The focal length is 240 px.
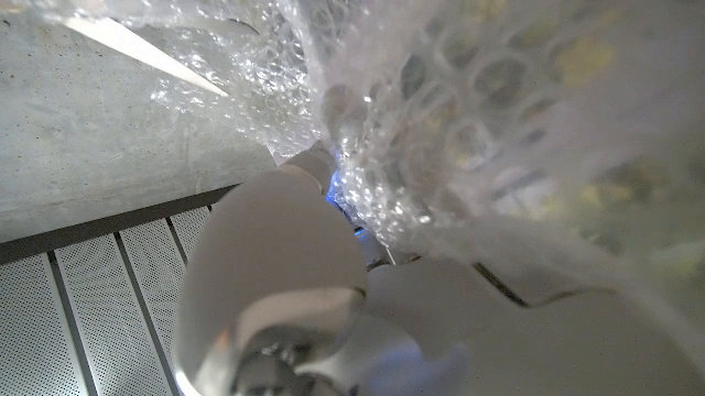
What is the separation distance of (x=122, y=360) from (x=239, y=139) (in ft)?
3.143

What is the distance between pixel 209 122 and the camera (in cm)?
102.6

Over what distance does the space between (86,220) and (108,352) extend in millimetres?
537

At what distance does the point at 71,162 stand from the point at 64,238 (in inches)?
16.57

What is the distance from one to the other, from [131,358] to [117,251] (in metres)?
0.430

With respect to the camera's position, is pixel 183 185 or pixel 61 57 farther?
pixel 183 185

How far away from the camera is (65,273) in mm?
1002

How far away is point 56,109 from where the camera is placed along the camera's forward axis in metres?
0.696

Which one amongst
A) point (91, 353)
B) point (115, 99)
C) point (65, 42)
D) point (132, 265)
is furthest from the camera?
point (132, 265)

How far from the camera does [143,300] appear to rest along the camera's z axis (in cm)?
107.4

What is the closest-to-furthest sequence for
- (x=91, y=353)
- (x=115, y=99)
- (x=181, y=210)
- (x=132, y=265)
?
(x=115, y=99), (x=91, y=353), (x=132, y=265), (x=181, y=210)

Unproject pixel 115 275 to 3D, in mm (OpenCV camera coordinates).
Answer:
(-1011, 287, 1067)

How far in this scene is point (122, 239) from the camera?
113.4cm

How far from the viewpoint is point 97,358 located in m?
0.937

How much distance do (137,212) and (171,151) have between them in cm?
41.6

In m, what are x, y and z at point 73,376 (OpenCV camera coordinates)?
(-0.992, 0.576, 0.889)

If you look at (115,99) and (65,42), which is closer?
(65,42)

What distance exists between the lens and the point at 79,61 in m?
0.640

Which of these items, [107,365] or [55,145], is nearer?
[55,145]

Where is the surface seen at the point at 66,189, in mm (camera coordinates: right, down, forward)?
(-1049, -49, 917)

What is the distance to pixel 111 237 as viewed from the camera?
1120mm

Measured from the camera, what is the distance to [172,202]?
1298mm

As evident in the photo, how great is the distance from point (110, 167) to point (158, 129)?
9.46 inches
